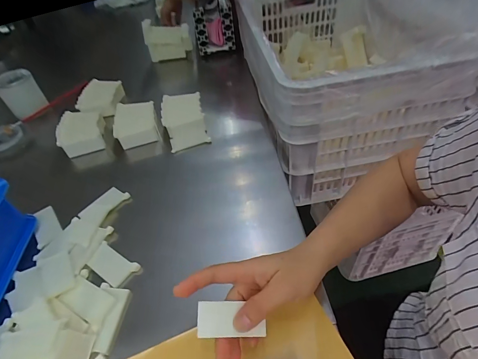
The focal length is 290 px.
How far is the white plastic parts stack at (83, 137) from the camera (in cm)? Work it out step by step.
Edges: (55, 132), (103, 132)
Actual size ≈ 10.0 cm
Size in pixels = 103 - 55 = 48 px
Distance = focal length · actual size / size in pixels = 290 · 10.0 / 48 = 60.4 cm
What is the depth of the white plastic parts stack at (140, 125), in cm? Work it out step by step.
Edges: (137, 102), (137, 147)
Actual size ≈ 9.0 cm
Size in pixels = 147 - 102 = 45 px
Distance = focal length · actual size / size in pixels = 290 · 9.0 / 45 = 58.0 cm
